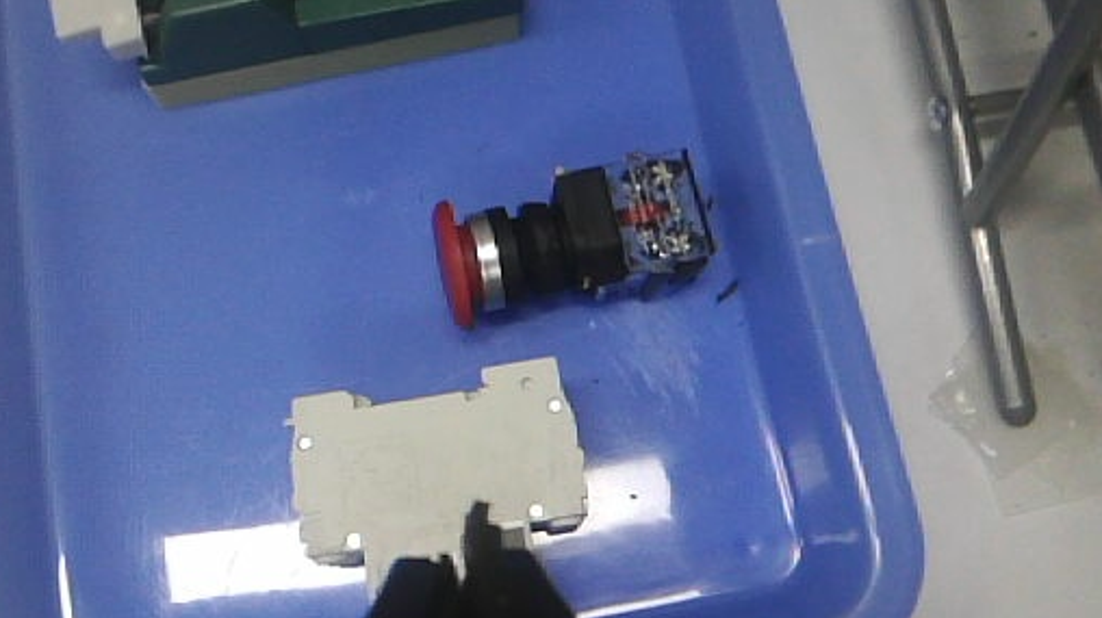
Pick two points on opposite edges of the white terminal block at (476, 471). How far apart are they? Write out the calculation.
True size ≈ 7.6 cm
Endpoints: (297, 500), (581, 455)
Size in the image = √((581 − 297)² + (500 − 455)²) = 288 px
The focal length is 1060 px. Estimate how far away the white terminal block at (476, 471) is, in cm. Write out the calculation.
Depth = focal length × true size / size in the image = 1060 × 7.6 / 288 = 28.0 cm
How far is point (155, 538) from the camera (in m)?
0.315
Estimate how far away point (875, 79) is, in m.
0.334
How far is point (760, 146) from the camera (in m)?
0.304
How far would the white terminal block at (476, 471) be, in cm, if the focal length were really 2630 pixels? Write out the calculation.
Depth = focal length × true size / size in the image = 2630 × 7.6 / 288 = 69.4 cm
